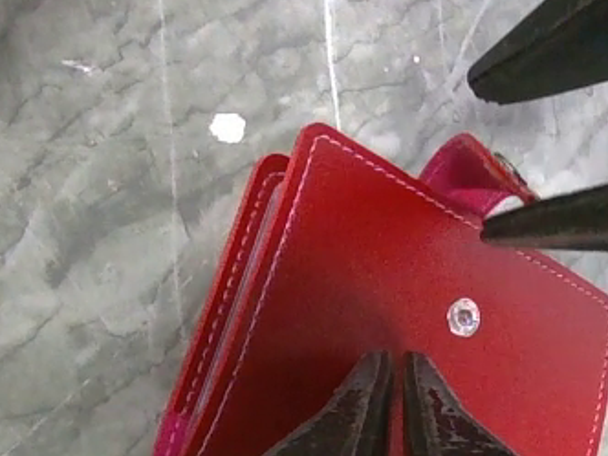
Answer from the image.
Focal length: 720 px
<question>Please report the distance between the lens and the spot at pixel (151, 138). [cm] Reply in plain English.</question>
<answer>I'd estimate 14.7 cm.</answer>
<question>need distance the spot at pixel (152, 418) to the spot at pixel (151, 138)
[cm] Reply in plain English.</question>
<answer>That's roughly 5.5 cm.</answer>
<question>In terms of distance from the camera, does the spot at pixel (484, 41) exceed the spot at pixel (152, 418)?</question>
<answer>Yep.</answer>
<question>In this picture, how far from the camera is the spot at pixel (462, 54), in cm? Reply in plain English.</question>
<answer>Its depth is about 18.9 cm.</answer>
<question>If you measured straight from the spot at pixel (462, 54) to the spot at pixel (28, 206) with a ruler, what would you get, in cm? Reply in plain English.</question>
<answer>They're about 11.3 cm apart.</answer>
<question>What's the distance from my viewpoint to the spot at pixel (28, 206), in cm? Reply in plain English.</question>
<answer>It's about 13.6 cm away.</answer>
<question>Report the point-to-point distance between the spot at pixel (484, 41) and the spot at pixel (328, 326). [cm] Reply in plain English.</question>
<answer>About 9.4 cm apart.</answer>
